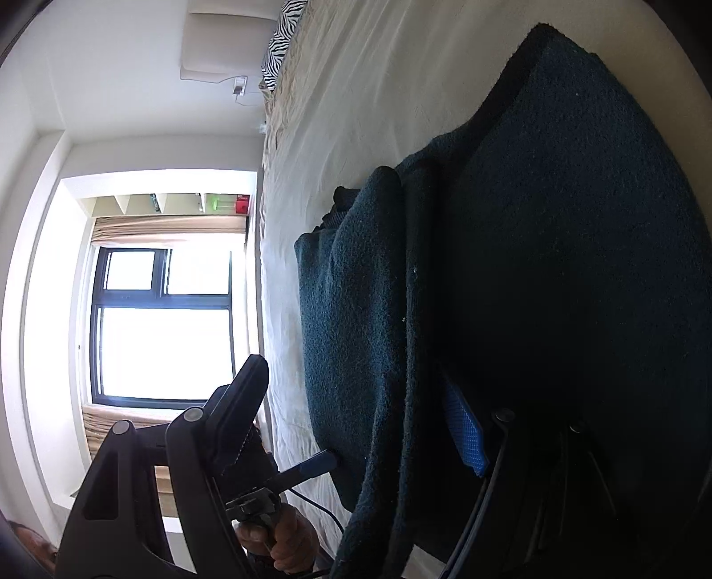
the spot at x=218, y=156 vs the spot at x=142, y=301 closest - the spot at x=218, y=156
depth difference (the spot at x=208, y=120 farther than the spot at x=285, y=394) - 1.1 meters
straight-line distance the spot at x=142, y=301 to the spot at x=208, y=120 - 1.8 meters
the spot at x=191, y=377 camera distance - 2.2 meters
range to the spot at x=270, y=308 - 0.7 meters
